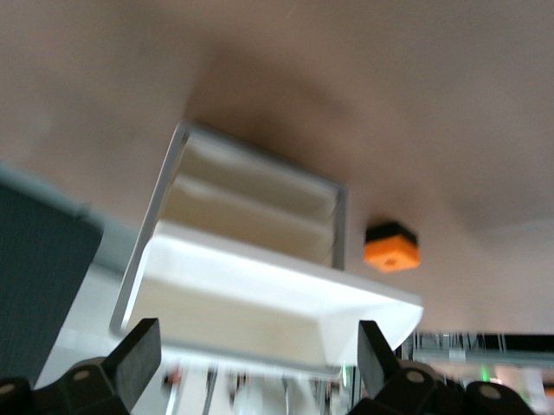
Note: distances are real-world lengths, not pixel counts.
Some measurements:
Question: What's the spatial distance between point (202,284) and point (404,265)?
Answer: 0.415 m

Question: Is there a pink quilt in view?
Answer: nope

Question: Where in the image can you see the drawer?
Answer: (260,298)

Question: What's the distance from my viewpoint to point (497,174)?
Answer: 0.469 m

